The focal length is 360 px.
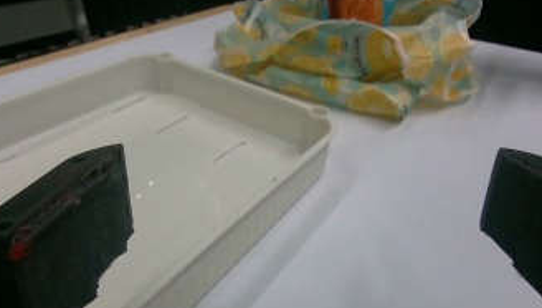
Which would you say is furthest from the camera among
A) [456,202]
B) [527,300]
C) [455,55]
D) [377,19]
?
[377,19]

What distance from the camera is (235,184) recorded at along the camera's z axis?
0.798 feet

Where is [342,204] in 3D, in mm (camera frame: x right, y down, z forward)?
(47, 33, 233)

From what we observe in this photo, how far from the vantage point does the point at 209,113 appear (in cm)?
31.2

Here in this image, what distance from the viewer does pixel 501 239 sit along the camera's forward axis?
8.2 cm

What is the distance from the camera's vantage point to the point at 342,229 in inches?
8.48

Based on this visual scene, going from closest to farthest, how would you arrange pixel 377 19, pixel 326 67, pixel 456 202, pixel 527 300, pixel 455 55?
1. pixel 527 300
2. pixel 456 202
3. pixel 455 55
4. pixel 326 67
5. pixel 377 19

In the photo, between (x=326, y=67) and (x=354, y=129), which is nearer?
(x=354, y=129)

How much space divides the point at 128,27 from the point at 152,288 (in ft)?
8.359

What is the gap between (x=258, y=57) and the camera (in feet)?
1.128

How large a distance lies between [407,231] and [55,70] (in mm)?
384

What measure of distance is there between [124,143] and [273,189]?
143 mm

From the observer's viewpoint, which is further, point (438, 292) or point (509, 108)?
point (509, 108)

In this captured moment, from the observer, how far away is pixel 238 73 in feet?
1.254

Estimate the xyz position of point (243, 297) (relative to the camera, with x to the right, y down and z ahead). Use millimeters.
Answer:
(-13, 70, 177)

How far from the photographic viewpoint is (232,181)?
0.245m

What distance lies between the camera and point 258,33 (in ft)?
1.167

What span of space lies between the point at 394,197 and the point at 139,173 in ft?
0.574

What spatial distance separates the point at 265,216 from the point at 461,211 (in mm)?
132

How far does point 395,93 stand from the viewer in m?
0.308

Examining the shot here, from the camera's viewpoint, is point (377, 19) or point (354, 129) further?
point (377, 19)

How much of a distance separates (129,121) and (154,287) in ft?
0.616

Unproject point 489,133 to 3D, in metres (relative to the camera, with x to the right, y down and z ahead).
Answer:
(0.193, -0.018, 0.313)
